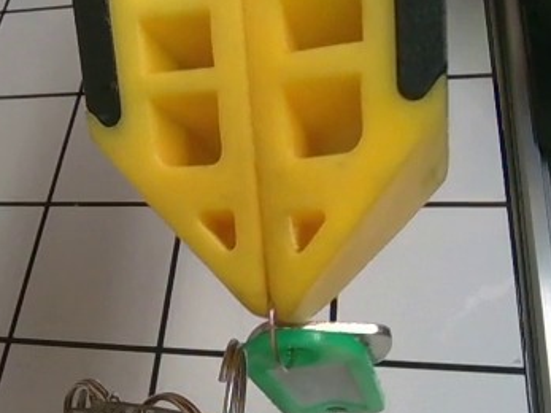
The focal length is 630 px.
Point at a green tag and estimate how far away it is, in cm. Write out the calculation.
Location: (321, 374)
Opposite edges: (248, 374), (373, 367)
Span in pixels = sqrt((373 - 248)^2 + (374 - 367)^2) = 125 px
Actual span ≈ 2.1 cm
Distance = focal length * actual span / span in pixels = 630 * 2.1 / 125 = 10.6 cm
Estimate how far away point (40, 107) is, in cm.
49.1
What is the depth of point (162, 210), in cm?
9.1
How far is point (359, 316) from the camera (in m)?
0.35
